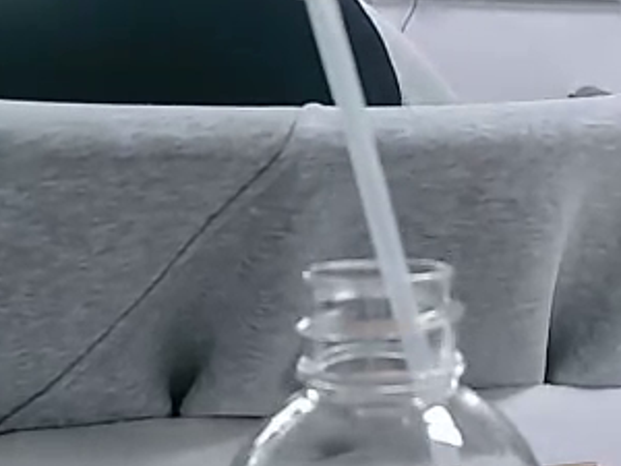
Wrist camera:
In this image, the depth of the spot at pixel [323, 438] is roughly 0.112 m.
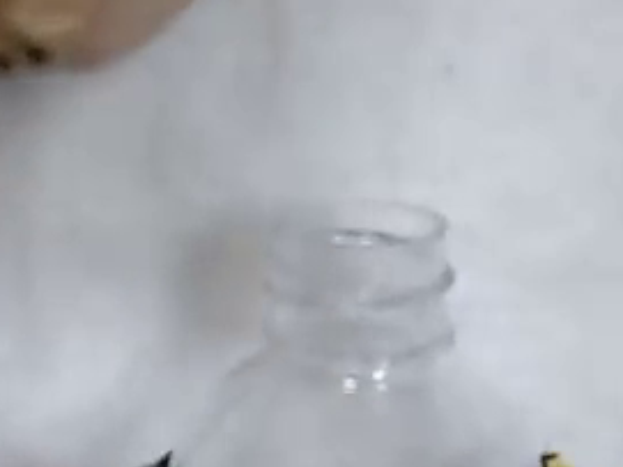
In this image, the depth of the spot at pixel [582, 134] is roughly 0.126 m.
